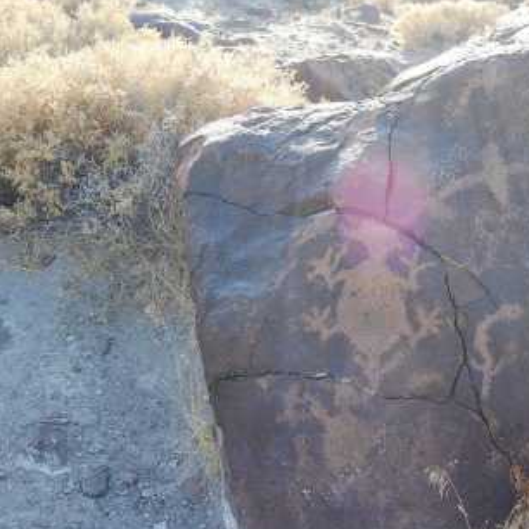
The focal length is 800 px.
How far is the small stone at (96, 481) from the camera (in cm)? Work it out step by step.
Endpoints: (94, 466), (94, 498)
True span ≈ 12.7 cm
Span in the image = 498 − 466 = 32 px
Depth = focal length × true span ÷ span in the image = 800 × 12.7 ÷ 32 = 317.5 cm
